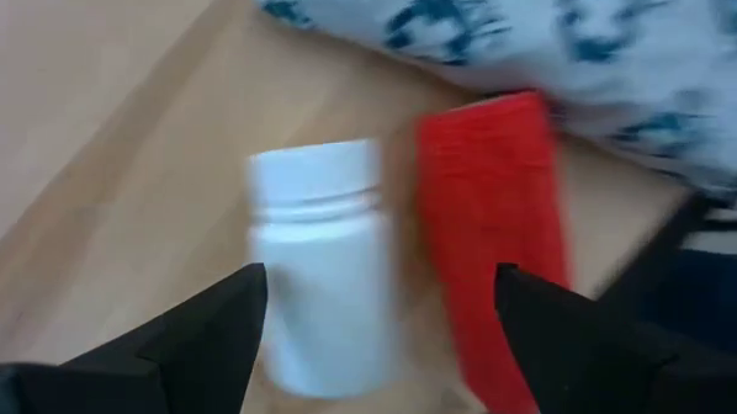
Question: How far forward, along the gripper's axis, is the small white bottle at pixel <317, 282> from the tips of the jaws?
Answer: 1.3cm

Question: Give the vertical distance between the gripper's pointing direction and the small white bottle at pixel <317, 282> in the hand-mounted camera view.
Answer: down: 0.8cm

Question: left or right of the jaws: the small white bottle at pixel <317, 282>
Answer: left

